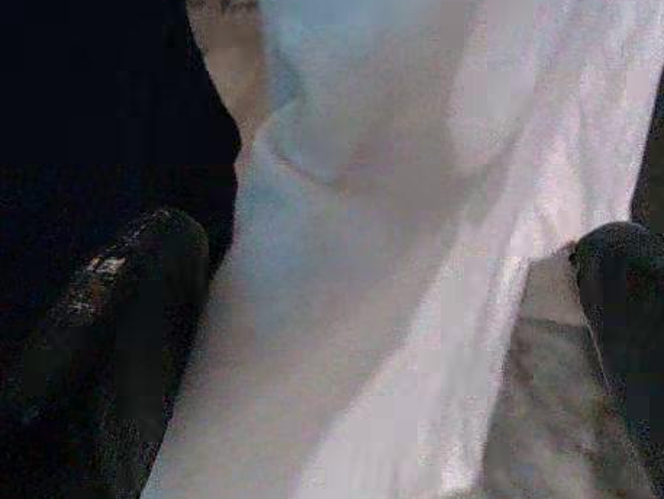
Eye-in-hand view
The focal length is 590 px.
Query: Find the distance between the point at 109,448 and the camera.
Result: 2.7 inches
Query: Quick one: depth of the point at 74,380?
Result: 2.4 inches
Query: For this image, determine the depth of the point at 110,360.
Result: 2.6 inches
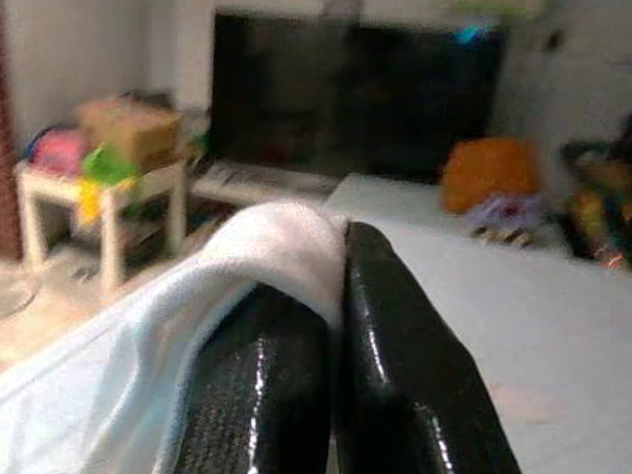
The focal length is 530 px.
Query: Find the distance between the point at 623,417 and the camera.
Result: 18.6 inches
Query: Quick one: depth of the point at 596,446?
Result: 17.1 inches
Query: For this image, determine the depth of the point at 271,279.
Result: 2.7 inches
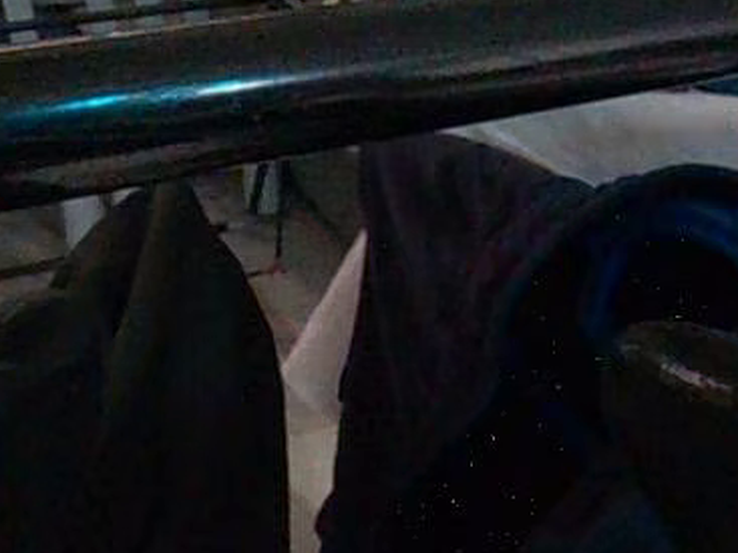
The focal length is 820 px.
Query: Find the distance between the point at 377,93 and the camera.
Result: 4.5 inches
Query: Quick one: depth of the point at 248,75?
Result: 4.1 inches
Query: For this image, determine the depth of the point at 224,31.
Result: 4.2 inches
